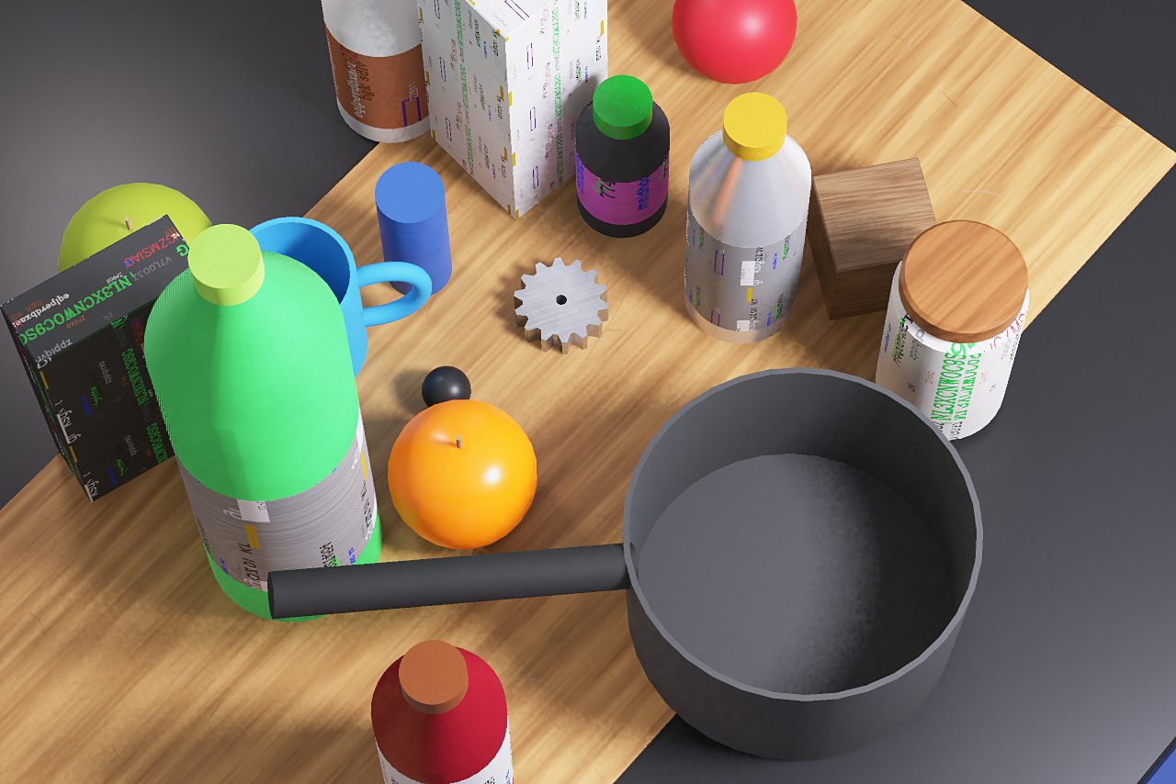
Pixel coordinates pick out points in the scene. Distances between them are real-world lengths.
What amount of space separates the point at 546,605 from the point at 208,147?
1.053ft

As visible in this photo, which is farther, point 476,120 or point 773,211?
point 476,120

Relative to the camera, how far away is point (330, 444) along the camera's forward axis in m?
1.37

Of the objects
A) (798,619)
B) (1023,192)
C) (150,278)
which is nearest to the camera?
(150,278)

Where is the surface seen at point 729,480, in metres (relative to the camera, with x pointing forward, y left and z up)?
(1.557, -0.072, -0.045)

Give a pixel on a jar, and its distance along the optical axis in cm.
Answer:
(955, 324), 145.6 cm

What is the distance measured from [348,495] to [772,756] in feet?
0.81

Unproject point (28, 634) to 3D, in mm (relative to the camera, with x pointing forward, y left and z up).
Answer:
(1529, 278, -121)

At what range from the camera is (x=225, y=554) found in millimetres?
1469

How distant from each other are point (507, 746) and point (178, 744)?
0.599 feet

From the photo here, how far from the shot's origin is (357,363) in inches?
62.16

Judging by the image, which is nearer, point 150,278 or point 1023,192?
point 150,278

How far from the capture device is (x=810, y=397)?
4.936ft

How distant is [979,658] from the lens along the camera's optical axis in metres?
1.52

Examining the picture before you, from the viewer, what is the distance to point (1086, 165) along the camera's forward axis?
1.64 metres

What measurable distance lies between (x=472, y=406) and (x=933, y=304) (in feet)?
0.76

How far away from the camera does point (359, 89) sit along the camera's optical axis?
160.1cm

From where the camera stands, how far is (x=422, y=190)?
1.54 meters
